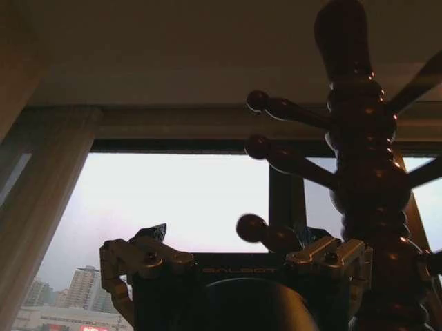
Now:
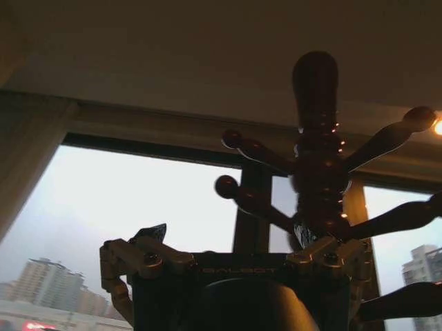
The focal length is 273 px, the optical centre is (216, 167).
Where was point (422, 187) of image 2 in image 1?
out of view
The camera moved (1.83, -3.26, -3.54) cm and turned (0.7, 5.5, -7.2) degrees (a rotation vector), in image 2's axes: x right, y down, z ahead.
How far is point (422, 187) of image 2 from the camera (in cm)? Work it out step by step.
Match in image 1: out of view, so can't triangulate
Depth ~ 149.8 cm
